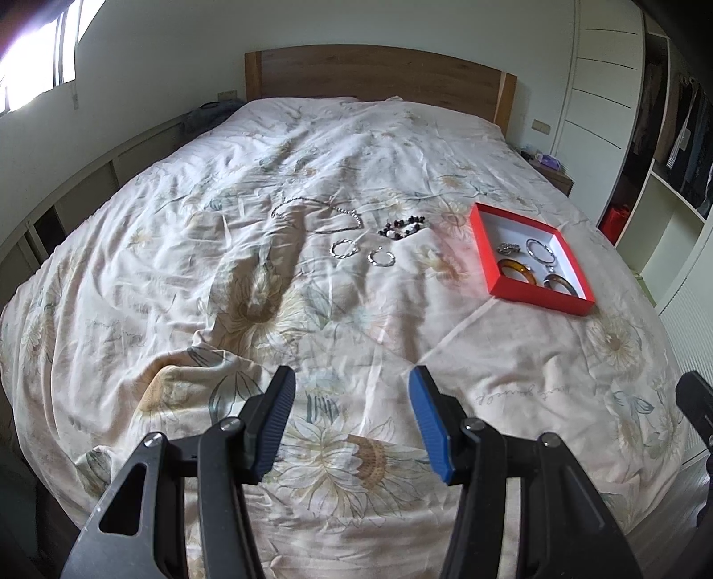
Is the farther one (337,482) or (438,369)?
(438,369)

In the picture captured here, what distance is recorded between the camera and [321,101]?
1208 millimetres

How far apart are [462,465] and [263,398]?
73 mm

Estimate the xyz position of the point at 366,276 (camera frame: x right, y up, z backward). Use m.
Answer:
(0.019, 0.032, -0.377)

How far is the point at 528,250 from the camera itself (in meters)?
0.43

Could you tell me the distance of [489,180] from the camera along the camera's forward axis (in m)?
0.66

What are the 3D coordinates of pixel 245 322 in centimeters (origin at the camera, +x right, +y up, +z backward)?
(-12.6, -2.7, -30.2)

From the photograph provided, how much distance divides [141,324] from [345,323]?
0.878 feet

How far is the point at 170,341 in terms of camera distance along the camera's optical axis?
250 millimetres

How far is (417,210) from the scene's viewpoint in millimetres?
476

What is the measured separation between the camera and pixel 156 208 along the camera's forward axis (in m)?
0.48

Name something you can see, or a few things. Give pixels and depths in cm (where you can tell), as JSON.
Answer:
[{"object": "red box", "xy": [542, 301], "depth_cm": 33.5}, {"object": "silver hoop", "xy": [540, 250]}, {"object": "wooden headboard", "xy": [379, 74], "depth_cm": 132.8}, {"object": "floral quilt", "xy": [268, 312], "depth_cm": 32.1}, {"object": "amber bangle", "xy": [518, 268]}, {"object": "silver chain", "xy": [347, 212]}]

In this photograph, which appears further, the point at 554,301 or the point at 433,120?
the point at 433,120

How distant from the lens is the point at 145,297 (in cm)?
30.2

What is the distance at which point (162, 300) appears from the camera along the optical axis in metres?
0.30

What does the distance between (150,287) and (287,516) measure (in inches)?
13.47

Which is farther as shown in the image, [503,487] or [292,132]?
[292,132]

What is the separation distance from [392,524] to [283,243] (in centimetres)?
37.4
